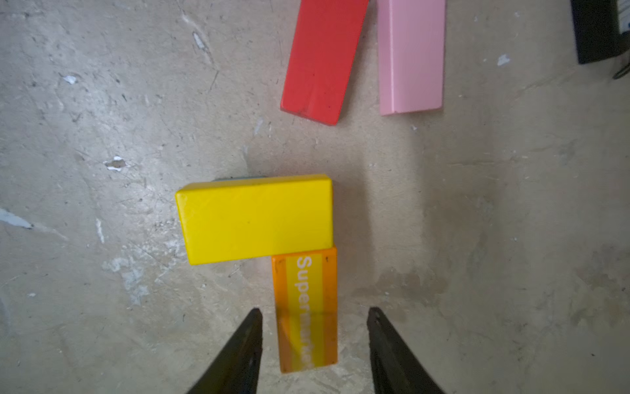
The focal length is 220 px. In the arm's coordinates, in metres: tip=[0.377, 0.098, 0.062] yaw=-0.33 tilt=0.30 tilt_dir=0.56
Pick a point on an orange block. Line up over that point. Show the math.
Orange block: at (304, 283)
Spot straight below the gripper: (309, 312)
Error right in the image ≈ -0.002 m
Error up in the image ≈ 0.014 m
Image right, in the arm's axes = (cos(yaw), sin(yaw)) = (cos(-0.33), sin(-0.33)) = (0.946, -0.324)
Image up, in the arm's axes = (-sin(yaw), cos(yaw)) = (0.324, 0.946)
Move = error right × image right + error up × image up = -0.002 × (0.946, -0.324) + 0.014 × (0.324, 0.946) = (0.003, 0.014) m
Goal = tip + move = (0.377, 0.098) + (0.003, 0.014) = (0.380, 0.112) m
Length of the move = √(0.003² + 0.014²) = 0.014 m
Lined up to begin with (within 0.02 m)? 0.014 < 0.02, so yes
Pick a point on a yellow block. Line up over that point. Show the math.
Yellow block: at (254, 218)
Spot straight below the gripper: (309, 312)
Error right in the image ≈ -0.021 m
Error up in the image ≈ 0.043 m
Image right, in the arm's axes = (cos(yaw), sin(yaw)) = (cos(-0.33), sin(-0.33)) = (0.946, -0.324)
Image up, in the arm's axes = (-sin(yaw), cos(yaw)) = (0.324, 0.946)
Move = error right × image right + error up × image up = -0.021 × (0.946, -0.324) + 0.043 × (0.324, 0.946) = (-0.006, 0.047) m
Goal = tip + move = (0.377, 0.098) + (-0.006, 0.047) = (0.371, 0.145) m
Length of the move = √((-0.006)² + 0.047²) = 0.047 m
Lined up to begin with (within 0.02 m)? 0.047 ≥ 0.02, so no
